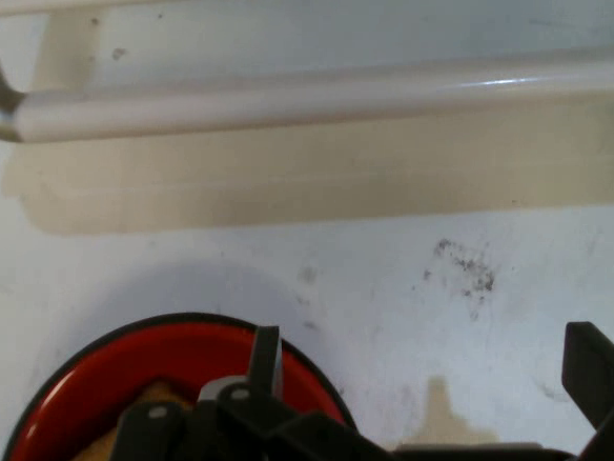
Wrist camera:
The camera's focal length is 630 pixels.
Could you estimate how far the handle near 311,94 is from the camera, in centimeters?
22.6cm.
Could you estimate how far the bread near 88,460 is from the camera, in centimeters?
26.2cm.
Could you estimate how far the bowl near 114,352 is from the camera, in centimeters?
26.9cm.
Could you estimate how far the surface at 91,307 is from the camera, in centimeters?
33.2cm.
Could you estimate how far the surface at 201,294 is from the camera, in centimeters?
32.9cm.
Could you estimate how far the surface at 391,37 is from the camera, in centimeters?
35.9cm.
